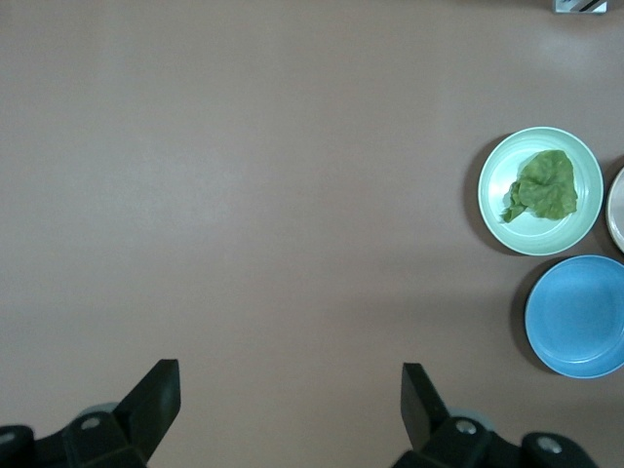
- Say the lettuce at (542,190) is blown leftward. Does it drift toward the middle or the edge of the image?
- the middle
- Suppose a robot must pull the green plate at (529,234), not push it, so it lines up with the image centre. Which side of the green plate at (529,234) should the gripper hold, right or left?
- left
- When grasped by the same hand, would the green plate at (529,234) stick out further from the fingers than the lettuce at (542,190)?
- yes
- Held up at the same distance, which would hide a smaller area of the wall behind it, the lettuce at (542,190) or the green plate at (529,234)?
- the lettuce
